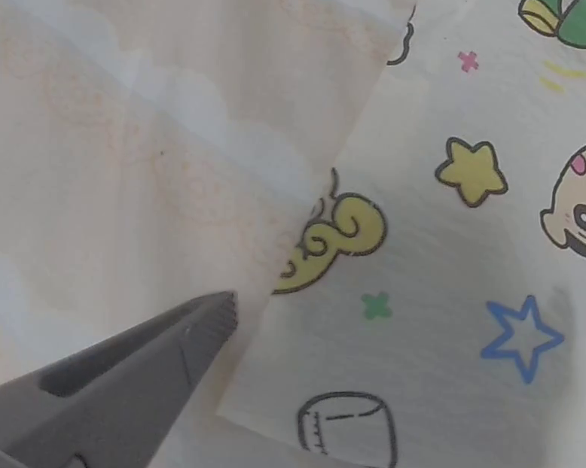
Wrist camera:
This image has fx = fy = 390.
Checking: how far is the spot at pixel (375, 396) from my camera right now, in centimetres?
It's roughly 9.9 cm from the lens.
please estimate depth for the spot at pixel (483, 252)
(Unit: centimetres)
Approximately 10.2 cm.
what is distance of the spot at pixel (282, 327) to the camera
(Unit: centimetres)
The depth is 10.3 cm.
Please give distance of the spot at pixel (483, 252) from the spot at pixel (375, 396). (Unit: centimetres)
approx 4.8 cm
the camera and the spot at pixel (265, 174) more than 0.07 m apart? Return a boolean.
true
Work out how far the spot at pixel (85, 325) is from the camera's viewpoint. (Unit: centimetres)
10.7 cm, roughly.
